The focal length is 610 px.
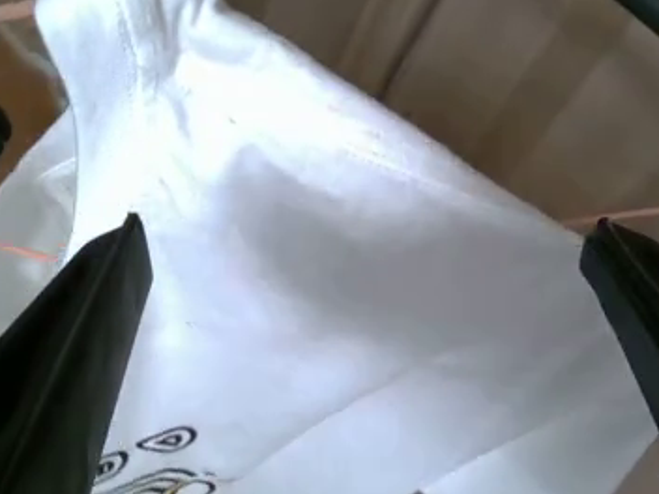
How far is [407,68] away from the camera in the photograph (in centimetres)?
78.5

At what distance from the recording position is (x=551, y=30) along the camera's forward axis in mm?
654

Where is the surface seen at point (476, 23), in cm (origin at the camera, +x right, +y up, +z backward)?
(16.7, 25.3, -70.2)

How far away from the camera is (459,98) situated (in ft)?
2.510

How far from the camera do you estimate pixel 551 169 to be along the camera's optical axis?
72.3 centimetres

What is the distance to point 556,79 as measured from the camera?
2.201 feet

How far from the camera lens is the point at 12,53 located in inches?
70.14

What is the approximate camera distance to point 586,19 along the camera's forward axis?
623 mm

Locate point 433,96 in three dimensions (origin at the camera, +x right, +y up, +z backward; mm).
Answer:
(132, 191, -785)

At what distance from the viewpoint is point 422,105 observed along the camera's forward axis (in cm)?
79.9

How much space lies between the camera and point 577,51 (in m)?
0.644

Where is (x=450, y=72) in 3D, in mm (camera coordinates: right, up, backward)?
(147, 213, -753)
